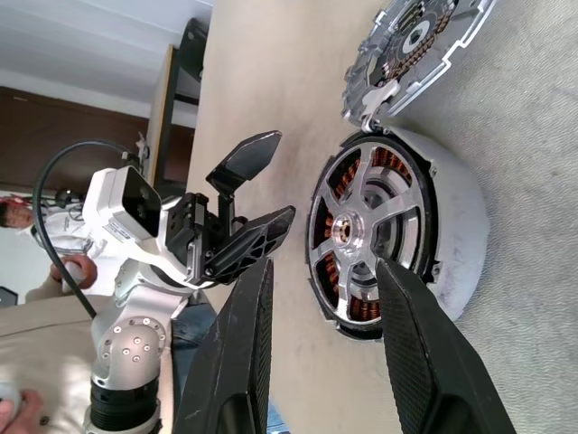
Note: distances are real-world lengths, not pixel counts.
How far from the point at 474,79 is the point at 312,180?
13.3cm

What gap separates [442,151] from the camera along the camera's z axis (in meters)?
0.150

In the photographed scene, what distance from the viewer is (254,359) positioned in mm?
65

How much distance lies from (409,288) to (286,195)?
22.3 centimetres

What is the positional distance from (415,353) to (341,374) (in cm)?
15.3

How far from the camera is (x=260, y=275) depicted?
0.087 metres

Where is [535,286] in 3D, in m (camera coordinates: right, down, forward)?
(0.086, 0.024, 0.121)

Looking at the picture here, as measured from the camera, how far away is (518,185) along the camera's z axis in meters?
0.130

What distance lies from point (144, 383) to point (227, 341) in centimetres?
27.0

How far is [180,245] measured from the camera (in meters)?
0.232

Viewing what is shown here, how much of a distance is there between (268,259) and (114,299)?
24.8 centimetres

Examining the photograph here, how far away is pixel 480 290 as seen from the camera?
13.6 cm

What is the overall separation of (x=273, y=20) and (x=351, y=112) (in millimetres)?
261

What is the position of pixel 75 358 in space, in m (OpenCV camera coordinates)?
(-0.483, 0.327, 0.804)

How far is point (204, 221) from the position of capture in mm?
248

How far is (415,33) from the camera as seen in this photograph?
0.159 metres

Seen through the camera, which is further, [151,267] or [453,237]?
[151,267]

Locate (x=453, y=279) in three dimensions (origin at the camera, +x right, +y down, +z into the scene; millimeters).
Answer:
(63, 24, 133)

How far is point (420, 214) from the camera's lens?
0.459 feet

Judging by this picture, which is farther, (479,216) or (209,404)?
(479,216)

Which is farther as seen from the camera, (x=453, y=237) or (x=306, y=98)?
(x=306, y=98)

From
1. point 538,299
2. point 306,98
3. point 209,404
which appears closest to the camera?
point 209,404

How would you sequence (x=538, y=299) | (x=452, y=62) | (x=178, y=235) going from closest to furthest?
(x=538, y=299) < (x=452, y=62) < (x=178, y=235)
